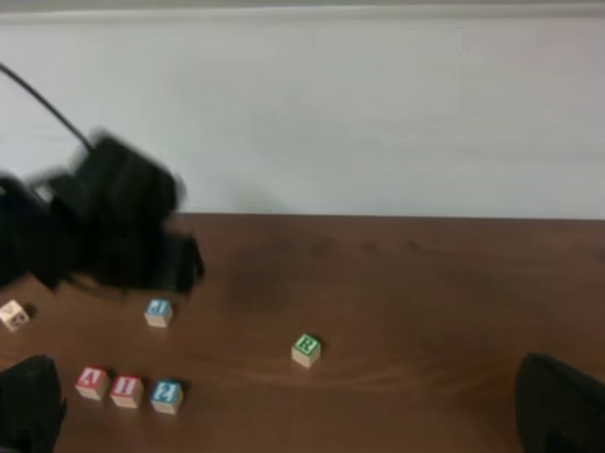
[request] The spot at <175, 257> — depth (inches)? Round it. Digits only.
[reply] 19
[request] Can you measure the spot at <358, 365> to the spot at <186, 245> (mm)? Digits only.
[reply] 313
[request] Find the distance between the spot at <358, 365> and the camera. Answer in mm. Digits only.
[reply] 665
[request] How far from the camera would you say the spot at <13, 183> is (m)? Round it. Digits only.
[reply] 0.33
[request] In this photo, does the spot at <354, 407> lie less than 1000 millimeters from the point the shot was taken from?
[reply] yep
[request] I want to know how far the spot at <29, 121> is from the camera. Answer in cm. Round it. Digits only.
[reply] 82
